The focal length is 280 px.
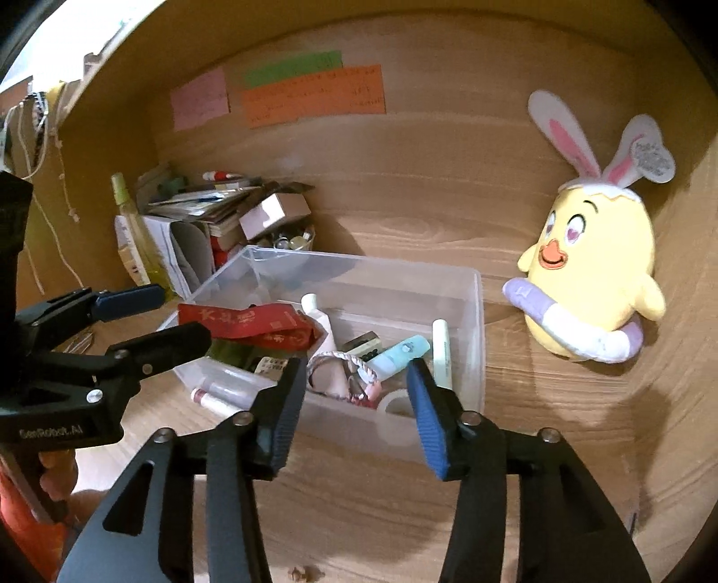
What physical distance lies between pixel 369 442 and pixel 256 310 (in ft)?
0.542

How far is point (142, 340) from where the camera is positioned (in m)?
0.093

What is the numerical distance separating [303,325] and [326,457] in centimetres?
12.3

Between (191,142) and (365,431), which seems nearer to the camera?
(365,431)

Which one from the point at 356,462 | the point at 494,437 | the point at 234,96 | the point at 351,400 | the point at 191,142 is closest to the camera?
the point at 494,437

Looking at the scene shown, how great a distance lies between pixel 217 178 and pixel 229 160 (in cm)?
3.5

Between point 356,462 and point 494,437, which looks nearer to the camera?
point 494,437

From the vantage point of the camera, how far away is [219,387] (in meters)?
0.202

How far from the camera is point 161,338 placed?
9.9cm

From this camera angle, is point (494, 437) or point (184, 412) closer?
point (494, 437)

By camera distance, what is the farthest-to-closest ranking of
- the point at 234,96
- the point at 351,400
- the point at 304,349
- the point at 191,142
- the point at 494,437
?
1. the point at 191,142
2. the point at 234,96
3. the point at 304,349
4. the point at 351,400
5. the point at 494,437

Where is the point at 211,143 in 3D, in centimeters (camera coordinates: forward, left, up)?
(36.6, 23.8, 25.7)

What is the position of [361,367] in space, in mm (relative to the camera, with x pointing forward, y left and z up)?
(222, -6, -57)

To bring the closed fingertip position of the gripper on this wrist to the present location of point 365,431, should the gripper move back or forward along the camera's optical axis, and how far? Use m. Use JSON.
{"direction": "forward", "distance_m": 0.030}

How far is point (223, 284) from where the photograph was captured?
27.3 cm

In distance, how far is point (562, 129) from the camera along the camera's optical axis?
0.184m

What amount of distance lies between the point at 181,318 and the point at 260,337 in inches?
2.94

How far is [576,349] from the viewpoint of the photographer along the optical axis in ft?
0.531

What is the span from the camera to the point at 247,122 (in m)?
0.329

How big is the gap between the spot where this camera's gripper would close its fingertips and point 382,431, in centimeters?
5.2

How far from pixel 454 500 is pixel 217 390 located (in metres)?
0.209

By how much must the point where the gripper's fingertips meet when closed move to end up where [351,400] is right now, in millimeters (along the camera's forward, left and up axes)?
(89, 4, -48)

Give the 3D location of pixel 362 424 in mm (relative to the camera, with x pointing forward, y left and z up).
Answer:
(152, -5, -75)

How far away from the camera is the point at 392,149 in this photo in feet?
0.985

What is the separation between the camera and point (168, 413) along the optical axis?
8.53 inches

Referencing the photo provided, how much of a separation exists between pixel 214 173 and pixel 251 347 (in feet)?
1.035

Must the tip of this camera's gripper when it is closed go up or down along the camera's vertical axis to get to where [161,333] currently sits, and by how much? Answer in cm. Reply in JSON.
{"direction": "up", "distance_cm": 2.1}
